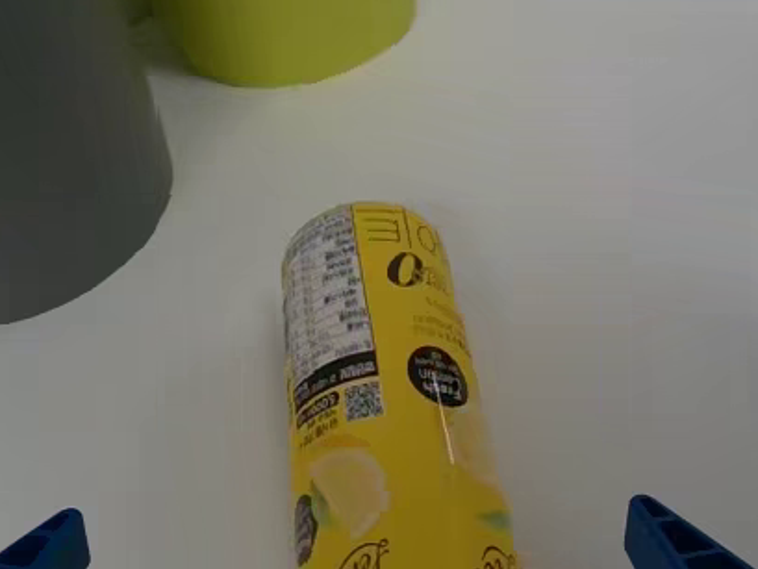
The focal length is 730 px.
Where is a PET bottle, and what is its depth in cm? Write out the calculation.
Location: (395, 456)
Opposite edges: (297, 566), (513, 548)
Apparent size = sqrt((513 - 297)^2 + (566 - 548)^2) = 217 px
Actual size: about 5.9 cm
Depth = focal length * actual size / apparent size = 730 * 5.9 / 217 = 19.8 cm
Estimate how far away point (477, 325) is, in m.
0.288
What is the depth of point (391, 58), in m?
0.428
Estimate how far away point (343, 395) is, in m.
0.214
